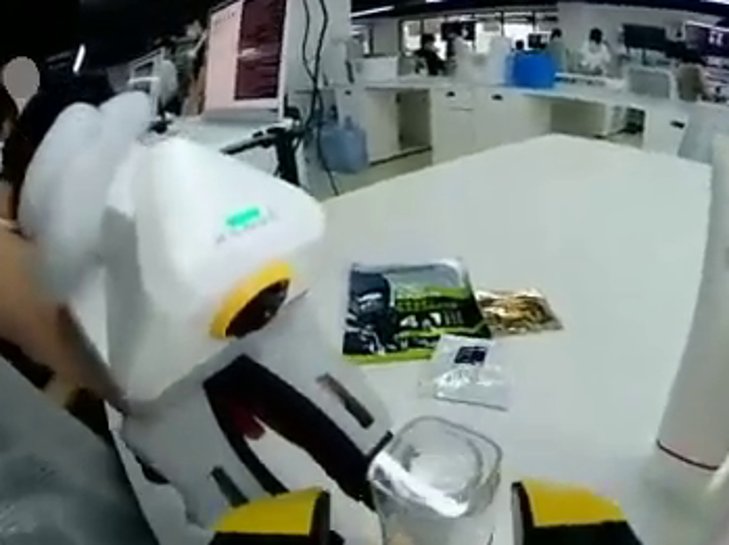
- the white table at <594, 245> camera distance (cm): 46
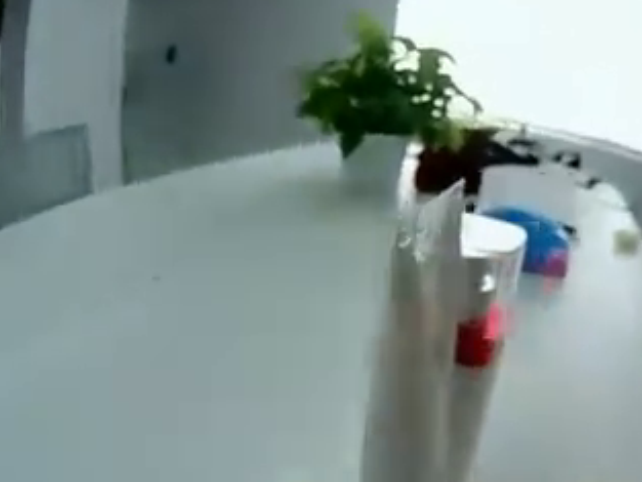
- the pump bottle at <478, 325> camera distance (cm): 16
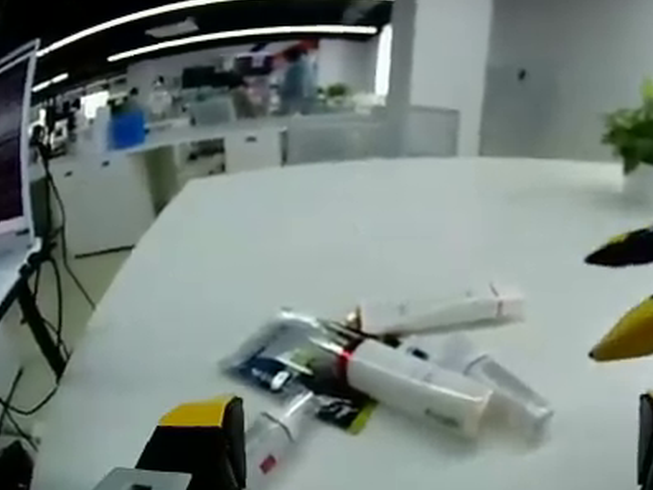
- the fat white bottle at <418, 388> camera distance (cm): 25
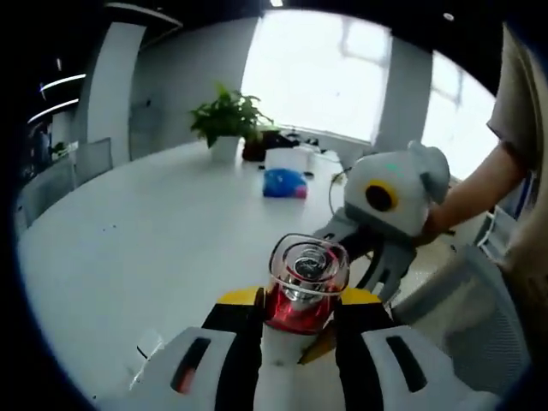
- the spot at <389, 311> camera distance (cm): 22
